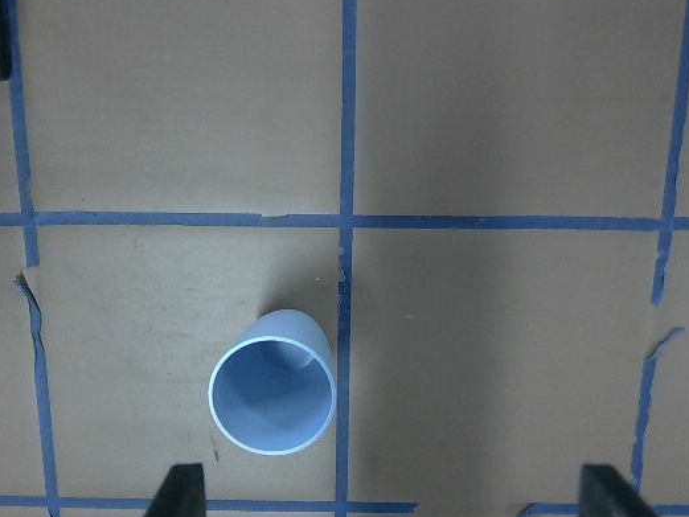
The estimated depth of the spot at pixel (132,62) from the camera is 43.9 cm.
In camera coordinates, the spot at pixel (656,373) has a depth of 48.5 cm.
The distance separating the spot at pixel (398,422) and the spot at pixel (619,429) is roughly 17.7 cm.
